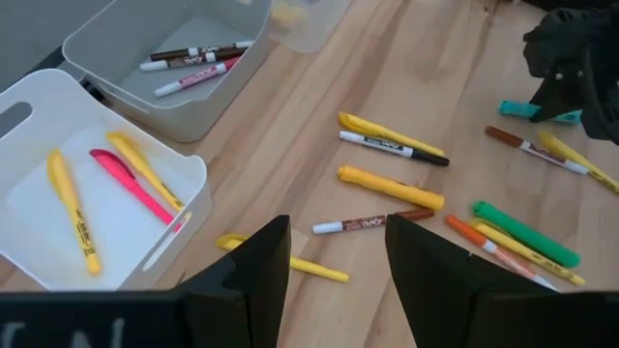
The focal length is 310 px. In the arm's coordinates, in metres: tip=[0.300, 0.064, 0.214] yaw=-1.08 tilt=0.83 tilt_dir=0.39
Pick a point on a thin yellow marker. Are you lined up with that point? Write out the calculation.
Thin yellow marker: pixel (320, 271)
Where the gripper would land, going straight down: (297, 299)
Gap right in the image ≈ 0.022 m
Gap up in the image ≈ 0.026 m
Image right, in the arm's axes = (cos(yaw), sin(yaw)) = (cos(-1.08), sin(-1.08)) = (0.471, -0.882)
Image up, in the arm's axes = (-sin(yaw), cos(yaw)) = (0.882, 0.471)
Move = gap right × image right + gap up × image up = 0.022 × (0.471, -0.882) + 0.026 × (0.882, 0.471) = (0.033, -0.007) m
Goal = tip + move = (0.300, 0.064) + (0.033, -0.007) = (0.333, 0.057) m
Distance to move = √(0.033² + (-0.007)²) = 0.034 m
Lined up (within 0.02 m)? 0.034 ≥ 0.02, so no
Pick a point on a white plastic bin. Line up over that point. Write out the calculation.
White plastic bin: pixel (58, 222)
Where the gripper would land, going straight down: (297, 299)
Gap right in the image ≈ -0.238 m
Gap up in the image ≈ 0.065 m
Image right, in the arm's axes = (cos(yaw), sin(yaw)) = (cos(-1.08), sin(-1.08)) = (0.471, -0.882)
Image up, in the arm's axes = (-sin(yaw), cos(yaw)) = (0.882, 0.471)
Move = gap right × image right + gap up × image up = -0.238 × (0.471, -0.882) + 0.065 × (0.882, 0.471) = (-0.055, 0.241) m
Goal = tip + move = (0.300, 0.064) + (-0.055, 0.241) = (0.245, 0.305) m
Distance to move = √((-0.055)² + 0.241²) = 0.247 m
Lined up already (within 0.02 m)? 0.247 ≥ 0.02, so no
